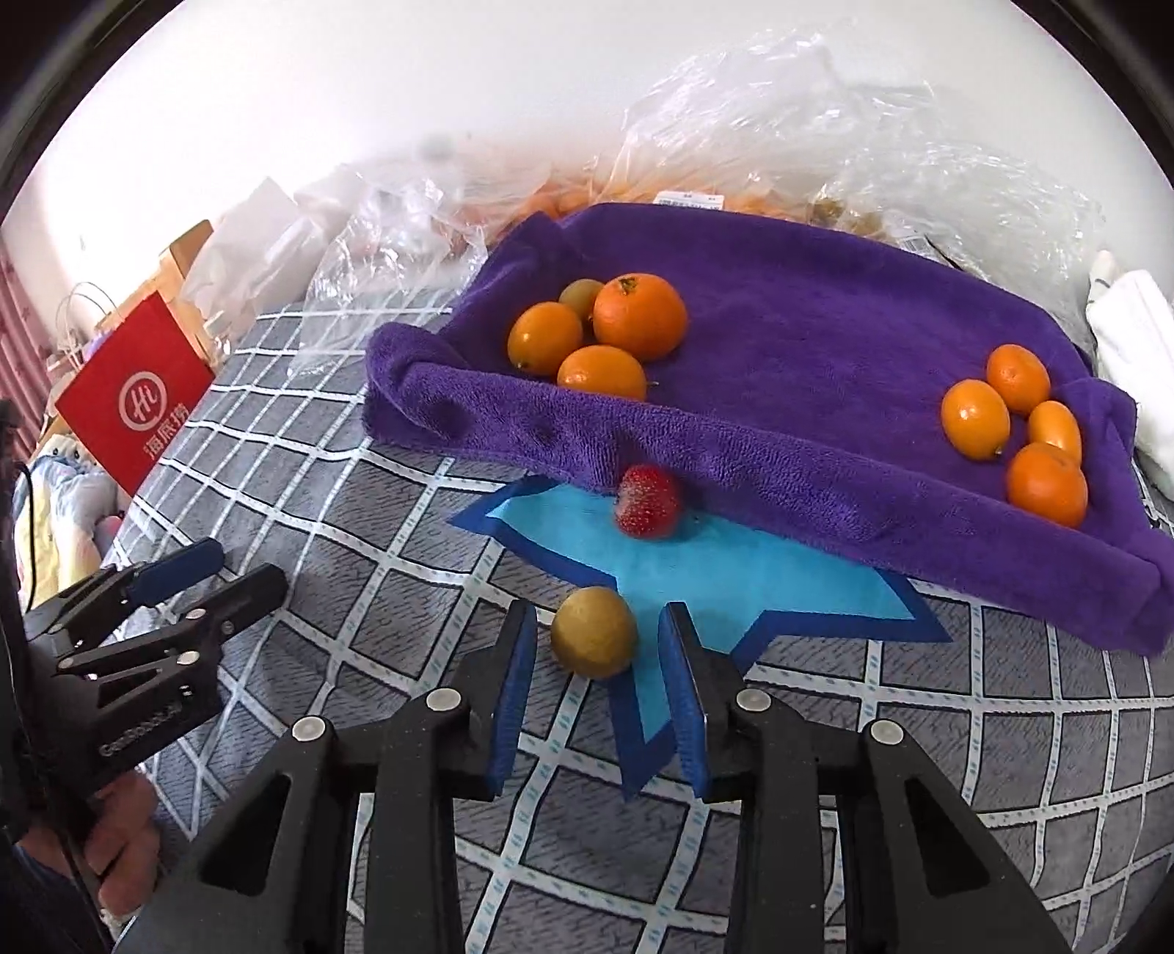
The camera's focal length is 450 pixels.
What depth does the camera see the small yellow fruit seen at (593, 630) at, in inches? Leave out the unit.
4.5

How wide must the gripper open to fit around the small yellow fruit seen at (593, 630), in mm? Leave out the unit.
23

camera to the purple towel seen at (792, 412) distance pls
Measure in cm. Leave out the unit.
16.9

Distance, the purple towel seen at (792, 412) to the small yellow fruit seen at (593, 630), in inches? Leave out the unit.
4.7

